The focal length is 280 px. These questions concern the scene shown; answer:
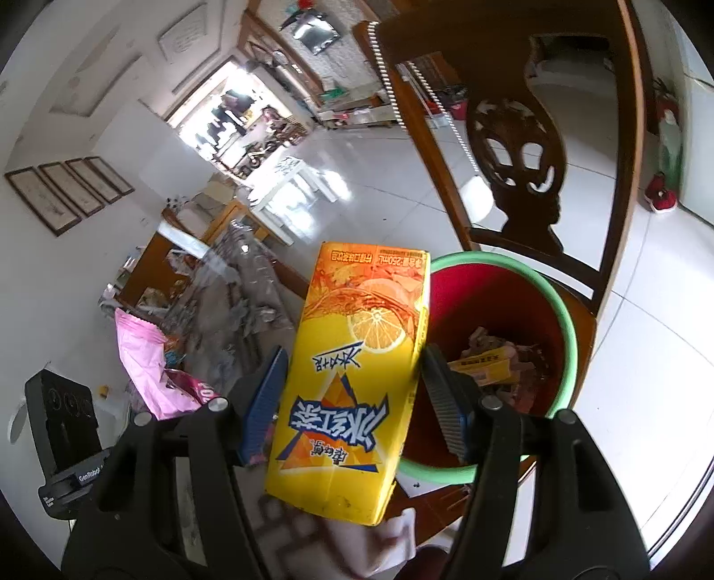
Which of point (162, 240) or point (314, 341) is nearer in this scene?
point (314, 341)

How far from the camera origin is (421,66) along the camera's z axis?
5.485 feet

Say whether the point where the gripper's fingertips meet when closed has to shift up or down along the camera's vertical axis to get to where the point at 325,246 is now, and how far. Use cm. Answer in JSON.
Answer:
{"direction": "up", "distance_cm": 5.3}

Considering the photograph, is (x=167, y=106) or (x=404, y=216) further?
(x=167, y=106)

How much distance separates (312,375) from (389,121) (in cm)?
274.3

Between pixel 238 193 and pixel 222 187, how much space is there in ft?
0.79

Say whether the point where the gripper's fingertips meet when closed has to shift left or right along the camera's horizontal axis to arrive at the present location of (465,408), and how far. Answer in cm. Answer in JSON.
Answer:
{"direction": "right", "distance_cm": 3.3}

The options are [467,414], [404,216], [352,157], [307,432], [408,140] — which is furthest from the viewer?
[352,157]

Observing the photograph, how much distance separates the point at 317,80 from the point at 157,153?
7.853 ft

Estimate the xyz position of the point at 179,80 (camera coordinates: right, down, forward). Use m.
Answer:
(-2.731, -3.096, 2.759)

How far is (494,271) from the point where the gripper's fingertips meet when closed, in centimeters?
22.0

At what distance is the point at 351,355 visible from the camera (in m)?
0.11

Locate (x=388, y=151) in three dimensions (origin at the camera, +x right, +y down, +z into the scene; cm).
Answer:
(27.6, -105.0, 208.0)

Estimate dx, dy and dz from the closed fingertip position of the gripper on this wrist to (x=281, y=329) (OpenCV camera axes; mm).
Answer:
(-94, 27, 206)

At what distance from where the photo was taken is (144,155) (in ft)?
8.09

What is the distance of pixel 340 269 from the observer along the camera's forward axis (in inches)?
5.13

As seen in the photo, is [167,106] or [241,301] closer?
[241,301]

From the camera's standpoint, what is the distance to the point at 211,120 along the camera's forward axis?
3.80 meters

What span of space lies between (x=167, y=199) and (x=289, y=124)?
100.34 inches

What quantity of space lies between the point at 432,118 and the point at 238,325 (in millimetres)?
2081

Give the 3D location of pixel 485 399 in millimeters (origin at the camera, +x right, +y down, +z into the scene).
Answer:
(41, 38, 73)

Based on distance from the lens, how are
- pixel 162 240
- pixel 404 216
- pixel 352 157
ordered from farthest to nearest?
pixel 352 157
pixel 404 216
pixel 162 240

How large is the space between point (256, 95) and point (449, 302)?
17.421 ft

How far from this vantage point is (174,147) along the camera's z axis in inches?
108.45

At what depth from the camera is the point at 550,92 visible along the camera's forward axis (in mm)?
1260

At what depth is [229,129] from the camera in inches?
159.21

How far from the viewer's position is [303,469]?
93 millimetres
